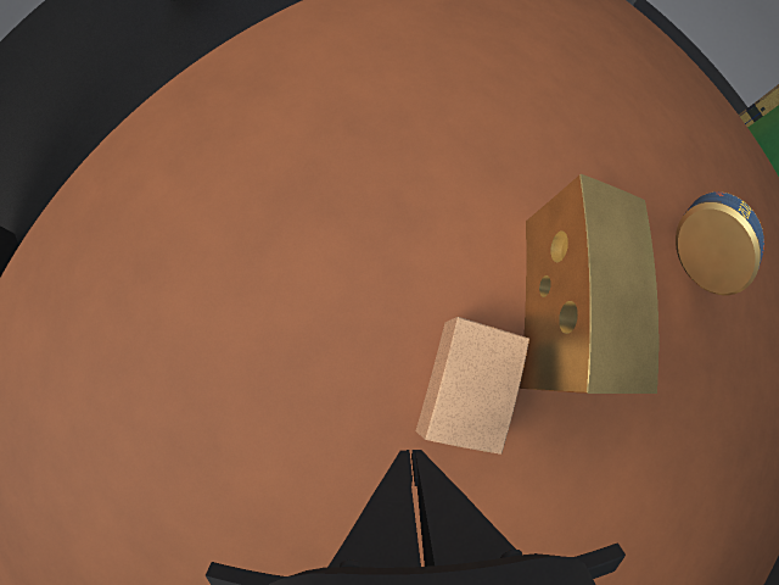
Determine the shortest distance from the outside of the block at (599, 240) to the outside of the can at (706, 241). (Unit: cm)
10.2 cm.
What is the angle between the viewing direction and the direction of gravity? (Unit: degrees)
14°.
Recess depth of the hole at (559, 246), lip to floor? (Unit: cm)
0.8 cm.
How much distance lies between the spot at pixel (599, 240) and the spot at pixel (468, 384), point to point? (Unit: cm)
9.6 cm.
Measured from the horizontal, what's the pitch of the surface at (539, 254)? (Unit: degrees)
90°.
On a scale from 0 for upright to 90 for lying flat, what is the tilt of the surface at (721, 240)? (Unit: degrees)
0°.
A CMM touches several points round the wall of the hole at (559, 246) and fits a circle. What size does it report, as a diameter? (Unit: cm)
1.7 cm.
